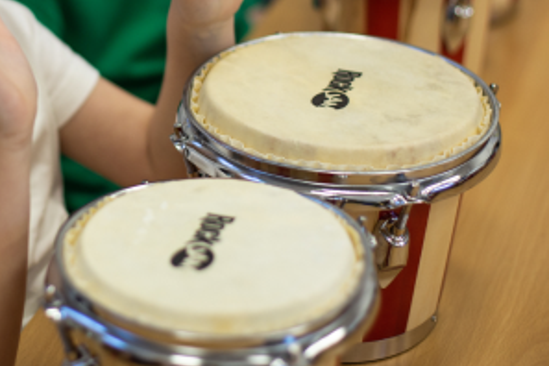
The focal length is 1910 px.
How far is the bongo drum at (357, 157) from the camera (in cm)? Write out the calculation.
Edges: (349, 32), (349, 363)
True span ≈ 21.9 cm
Span in the image = 363 - 32 = 331 px
Depth = focal length * true span / span in the image = 1910 * 21.9 / 331 = 126.4 cm
